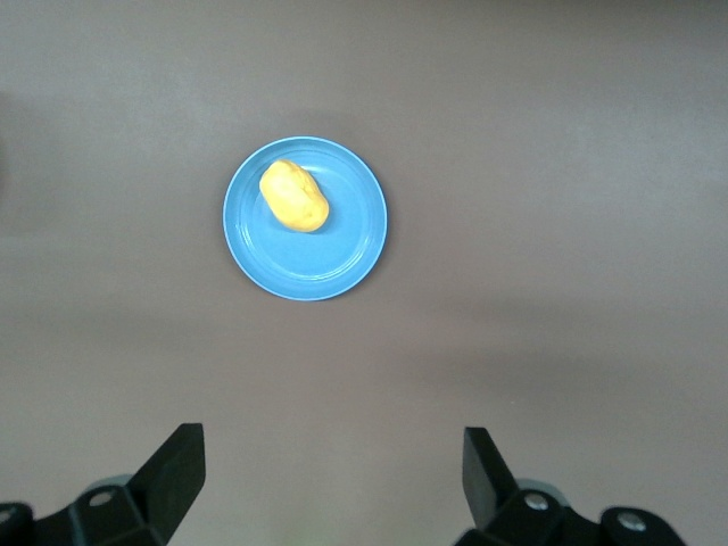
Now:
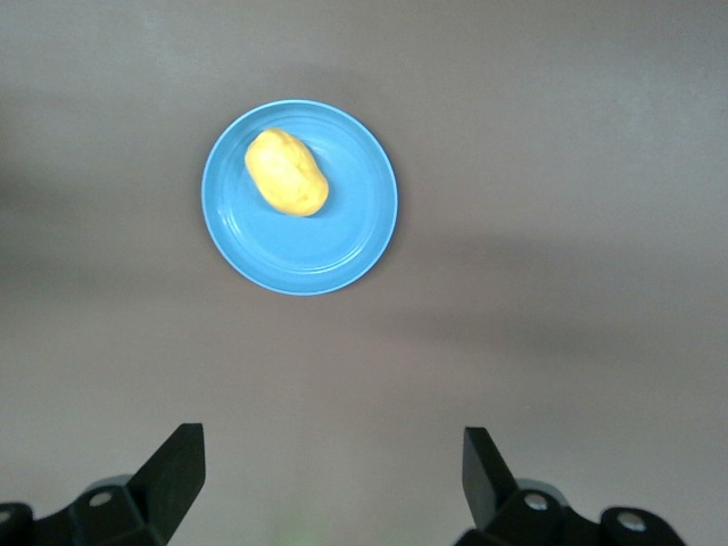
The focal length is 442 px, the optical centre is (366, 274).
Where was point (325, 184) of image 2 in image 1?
[326, 204]
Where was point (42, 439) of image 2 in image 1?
[70, 443]
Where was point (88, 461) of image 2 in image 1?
[110, 464]
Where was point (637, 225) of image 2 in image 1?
[593, 236]
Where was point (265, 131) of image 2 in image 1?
[276, 162]
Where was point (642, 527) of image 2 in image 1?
on the gripper
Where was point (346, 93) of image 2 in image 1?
[342, 132]
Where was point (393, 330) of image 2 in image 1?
[386, 333]
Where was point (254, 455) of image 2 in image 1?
[262, 456]
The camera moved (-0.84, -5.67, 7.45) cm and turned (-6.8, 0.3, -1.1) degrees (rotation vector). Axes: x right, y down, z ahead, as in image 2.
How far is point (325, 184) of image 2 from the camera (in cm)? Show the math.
Same point in image 1: (326, 204)
Lens distortion: small
With the camera's turn undone = (326, 204) rotated by (6.8, -0.3, 1.1) degrees = (324, 148)
Disparity in y = 148 − 184 = -36 px
Pixels from centre = 148 − 274 = -126 px
Depth = (focal length × move down − pixels from centre × move ahead) ÷ disparity = (442 × (-5.67) − (-126) × 7.45) ÷ (-36) = (-2506.14 − (-938.7)) ÷ (-36) = -1567.44 ÷ (-36) = 43.5 cm
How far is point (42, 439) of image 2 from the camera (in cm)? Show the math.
Same point in image 1: (70, 443)
Lens distortion: small
With the camera's turn undone = (70, 443) rotated by (6.8, -0.3, 1.1) degrees = (75, 380)
Disparity in y = 380 − 439 = -59 px
Pixels from centre = 380 − 274 = 106 px
Depth = (focal length × move down − pixels from centre × move ahead) ÷ disparity = (442 × (-5.67) − 106 × 7.45) ÷ (-59) = (-2506.14 − 789.7) ÷ (-59) = -3295.84 ÷ (-59) = 55.9 cm
